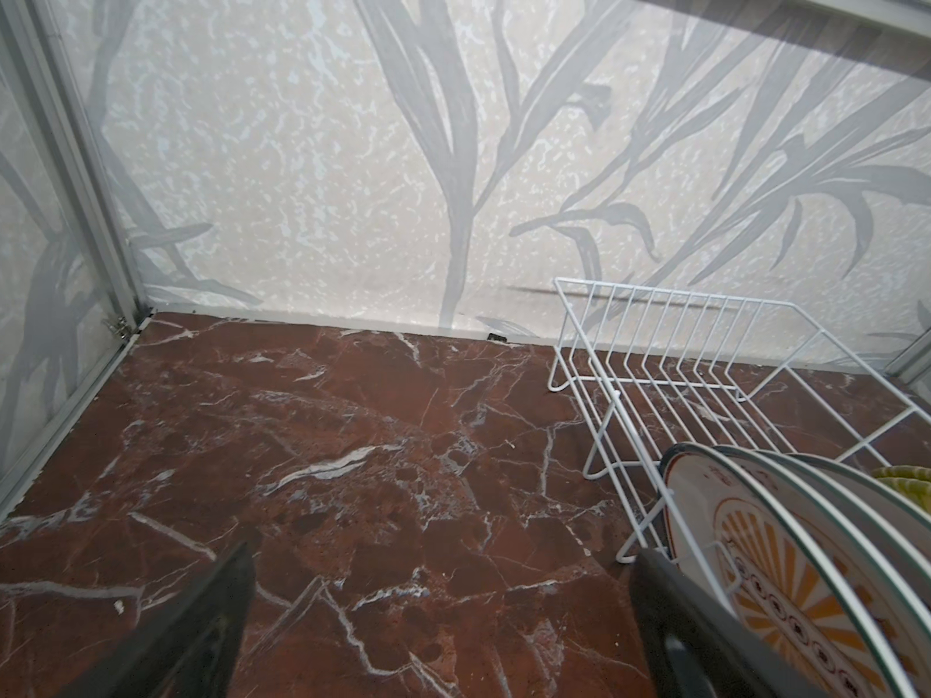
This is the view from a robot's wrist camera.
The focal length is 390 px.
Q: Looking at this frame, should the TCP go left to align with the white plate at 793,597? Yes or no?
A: no
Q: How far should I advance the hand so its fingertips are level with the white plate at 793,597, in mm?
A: 62 mm
